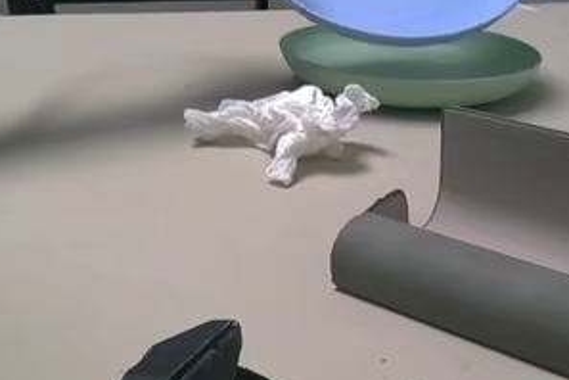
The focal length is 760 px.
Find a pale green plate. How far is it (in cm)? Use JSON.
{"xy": [416, 62], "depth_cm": 56.1}
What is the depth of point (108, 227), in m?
0.321
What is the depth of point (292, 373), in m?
0.240
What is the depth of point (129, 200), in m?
0.347
